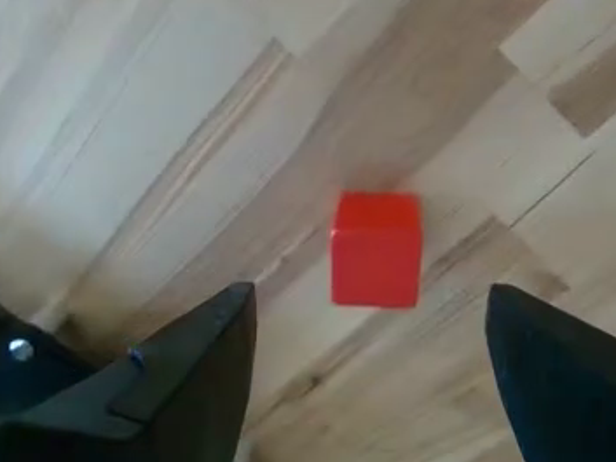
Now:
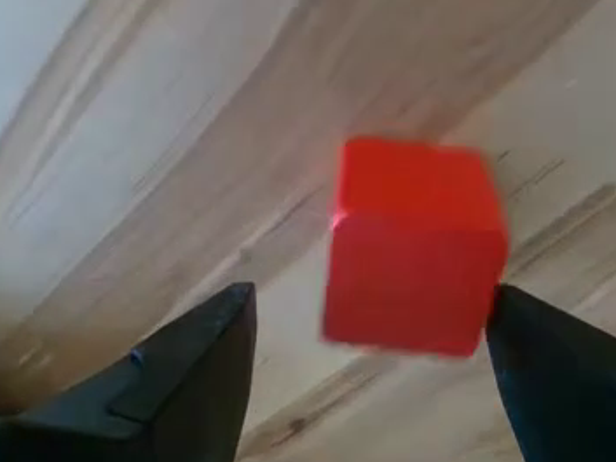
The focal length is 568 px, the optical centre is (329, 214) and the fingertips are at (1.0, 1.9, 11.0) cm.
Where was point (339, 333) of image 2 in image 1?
[340, 296]
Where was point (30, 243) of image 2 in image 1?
[155, 255]
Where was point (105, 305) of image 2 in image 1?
[198, 293]
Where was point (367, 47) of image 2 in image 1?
[351, 142]
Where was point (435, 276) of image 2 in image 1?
[390, 261]
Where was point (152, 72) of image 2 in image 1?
[235, 157]
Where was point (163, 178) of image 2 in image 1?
[235, 217]
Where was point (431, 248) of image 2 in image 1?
[385, 246]
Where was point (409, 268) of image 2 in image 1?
[375, 257]
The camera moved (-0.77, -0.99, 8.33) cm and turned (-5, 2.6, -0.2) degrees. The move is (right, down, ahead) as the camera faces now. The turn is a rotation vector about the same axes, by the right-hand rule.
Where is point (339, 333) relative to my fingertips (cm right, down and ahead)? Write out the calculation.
Match in image 1: (340, 296)
Lens distortion: small
Corrected for the turn = (340, 296) rotated by (5, -2.6, 0.2) degrees = (314, 246)
Parallax in y = 246 − 333 = -87 px
Pixels from centre = 246 − 214 = 32 px
Depth = (focal length × move down − pixels from centre × move ahead) ÷ parallax = (568 × (-0.99) − 32 × 8.33) ÷ (-87) = (-562.32 − 266.56) ÷ (-87) = -828.88 ÷ (-87) = 9.5 cm
Right of the camera = (x − centre x) × depth ÷ focal length = (339 − 329) × 9.5 ÷ 568 = 0.2 cm
Down from the camera = (y − centre y) × depth ÷ focal length = (333 − 214) × 9.5 ÷ 568 = 2.0 cm
From the fingertips = (right, down, depth) − fingertips = (0.2, 2.0, 9.5) − (1.0, 1.9, 11.0) = (-0.8, 0.1, -1.5) cm
Would closing now pinch that exact spot? yes
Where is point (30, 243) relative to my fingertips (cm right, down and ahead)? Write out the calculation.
Match in image 1: (155, 255)
Lens distortion: small
Corrected for the turn = (155, 255) rotated by (5, -2.6, 0.2) degrees = (127, 205)
Parallax in x = 127 − 30 = 97 px
Pixels from centre = 127 − 329 = -202 px
Depth = (focal length × move right − pixels from centre × move ahead) ÷ parallax = (568 × (-0.77) − (-202) × 8.33) ÷ 97 = (-437.36 − (-1682.66)) ÷ 97 = 1245.3 ÷ 97 = 12.8 cm
Right of the camera = (x − centre x) × depth ÷ focal length = (30 − 329) × 12.8 ÷ 568 = -6.7 cm
Down from the camera = (y − centre y) × depth ÷ focal length = (243 − 214) × 12.8 ÷ 568 = 0.7 cm
From the fingertips = (right, down, depth) − fingertips = (-6.7, 0.7, 12.8) − (1.0, 1.9, 11.0) = (-7.7, -1.2, 1.8) cm
Would closing now pinch that exact spot? no
